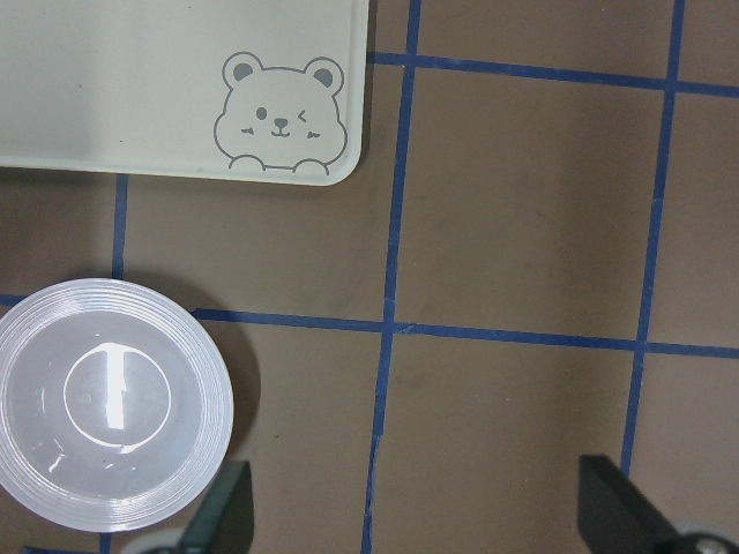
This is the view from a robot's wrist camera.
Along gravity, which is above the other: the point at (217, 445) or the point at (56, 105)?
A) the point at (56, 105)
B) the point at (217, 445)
B)
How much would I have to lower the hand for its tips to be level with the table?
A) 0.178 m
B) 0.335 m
B)
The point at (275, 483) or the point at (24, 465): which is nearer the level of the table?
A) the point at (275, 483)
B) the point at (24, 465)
A)
